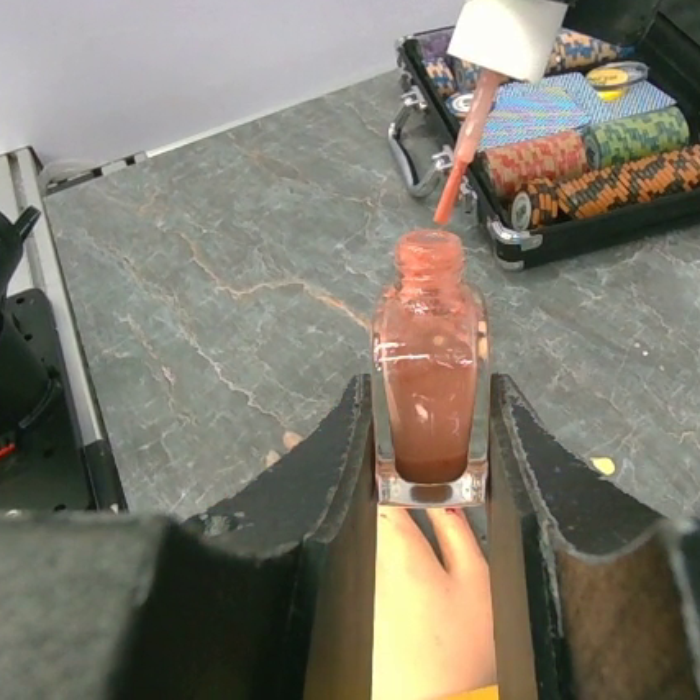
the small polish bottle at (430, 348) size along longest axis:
4.8 cm.
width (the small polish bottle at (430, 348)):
1.9 cm.
